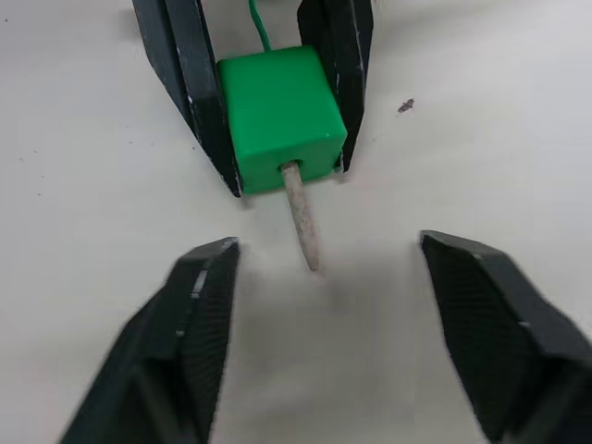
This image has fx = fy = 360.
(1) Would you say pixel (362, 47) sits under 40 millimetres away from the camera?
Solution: no
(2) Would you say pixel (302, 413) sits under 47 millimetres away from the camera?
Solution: no
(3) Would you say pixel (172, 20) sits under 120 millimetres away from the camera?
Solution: yes
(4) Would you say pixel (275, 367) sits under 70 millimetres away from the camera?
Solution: no
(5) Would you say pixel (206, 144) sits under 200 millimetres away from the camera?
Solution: yes
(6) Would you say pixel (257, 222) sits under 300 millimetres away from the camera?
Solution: yes
